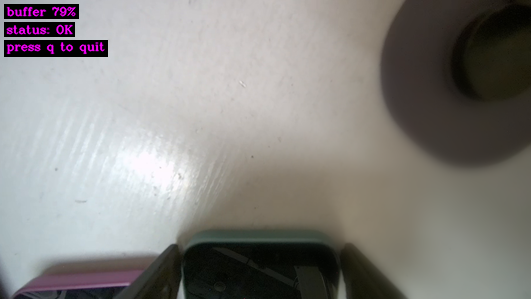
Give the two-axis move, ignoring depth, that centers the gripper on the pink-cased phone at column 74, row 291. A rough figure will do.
left by 0.08 m and down by 0.01 m
